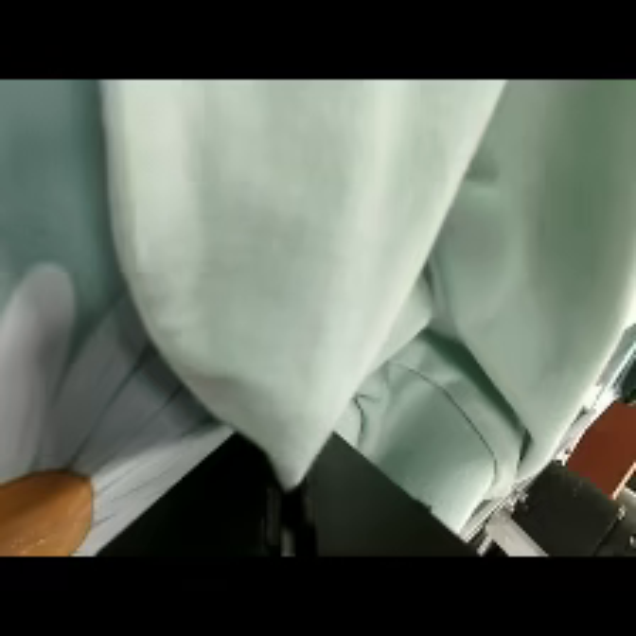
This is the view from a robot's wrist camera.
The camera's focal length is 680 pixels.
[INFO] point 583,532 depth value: 56.7 cm
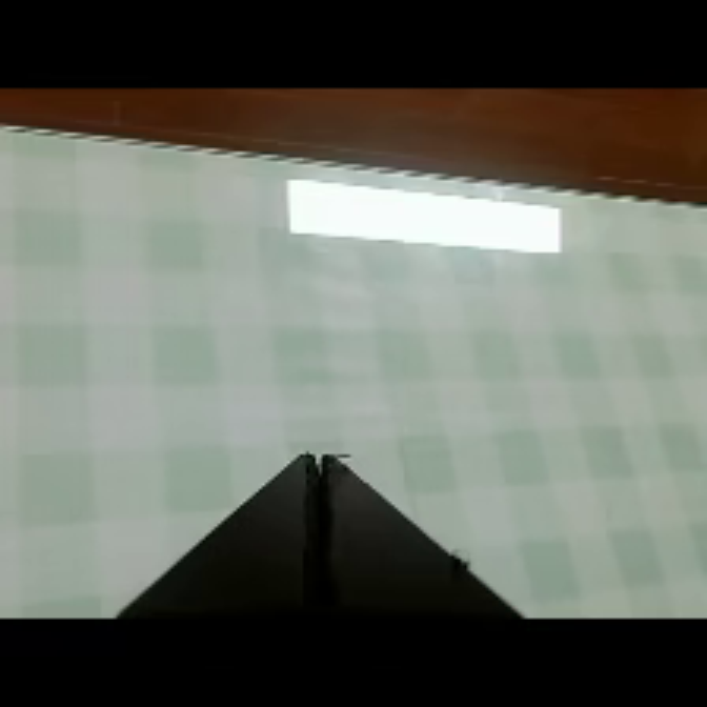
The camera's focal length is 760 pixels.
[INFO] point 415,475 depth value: 49.7 cm
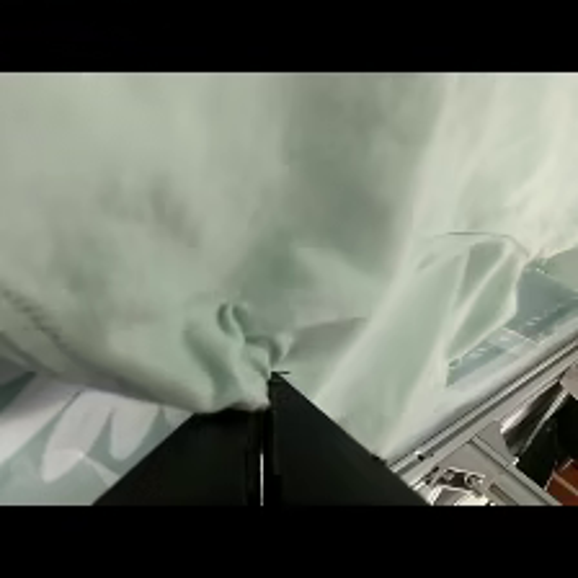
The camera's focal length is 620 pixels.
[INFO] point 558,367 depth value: 48.9 cm
